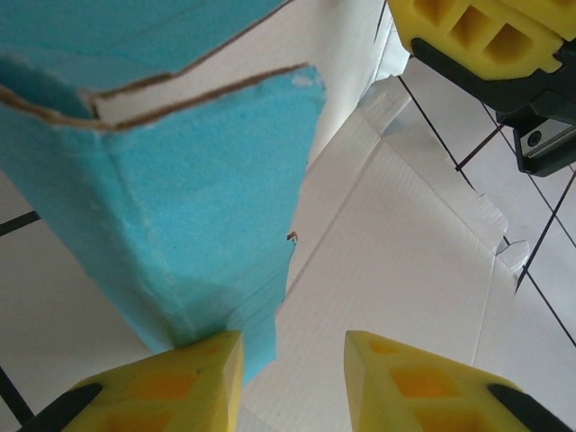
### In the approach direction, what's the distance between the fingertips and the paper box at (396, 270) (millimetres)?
Roughly 112 millimetres

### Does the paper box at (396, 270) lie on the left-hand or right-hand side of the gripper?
Right

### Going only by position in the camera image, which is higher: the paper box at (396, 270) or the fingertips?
The paper box at (396, 270)

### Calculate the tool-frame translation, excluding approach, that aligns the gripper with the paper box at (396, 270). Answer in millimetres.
Right: 65 millimetres, then down: 53 millimetres

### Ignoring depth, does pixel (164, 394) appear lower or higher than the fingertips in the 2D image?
Lower

